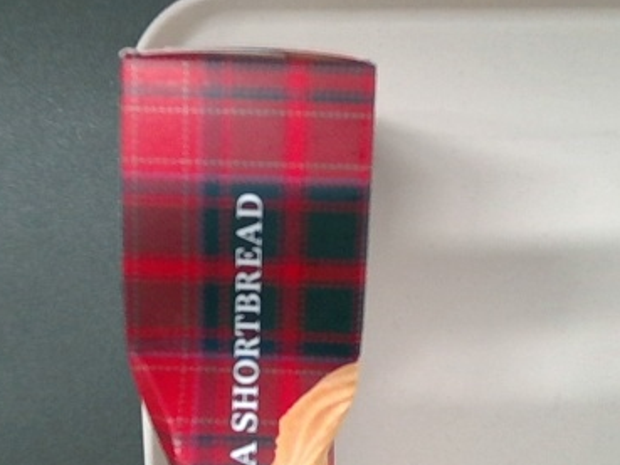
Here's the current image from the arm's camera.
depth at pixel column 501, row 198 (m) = 0.23
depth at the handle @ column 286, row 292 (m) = No handle visible
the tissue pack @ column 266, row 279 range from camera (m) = Tissue pack not visible
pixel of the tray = column 568, row 267
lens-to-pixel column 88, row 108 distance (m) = 0.22
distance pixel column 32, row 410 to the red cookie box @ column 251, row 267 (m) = 0.17
